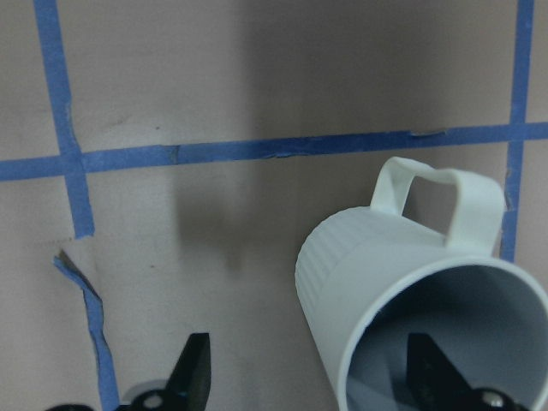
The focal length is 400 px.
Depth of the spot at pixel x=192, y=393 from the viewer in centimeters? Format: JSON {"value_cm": 11.8}
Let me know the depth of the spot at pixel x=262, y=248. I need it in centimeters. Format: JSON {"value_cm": 21.8}
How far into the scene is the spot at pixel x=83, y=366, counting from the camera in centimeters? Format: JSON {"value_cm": 21.7}
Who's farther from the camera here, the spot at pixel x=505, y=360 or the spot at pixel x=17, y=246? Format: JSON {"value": "spot at pixel x=17, y=246"}
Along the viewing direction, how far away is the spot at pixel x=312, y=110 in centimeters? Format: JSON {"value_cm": 20.6}
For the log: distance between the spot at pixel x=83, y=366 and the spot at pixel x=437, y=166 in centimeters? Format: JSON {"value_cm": 22.5}
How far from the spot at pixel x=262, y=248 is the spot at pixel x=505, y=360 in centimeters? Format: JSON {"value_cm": 12.3}
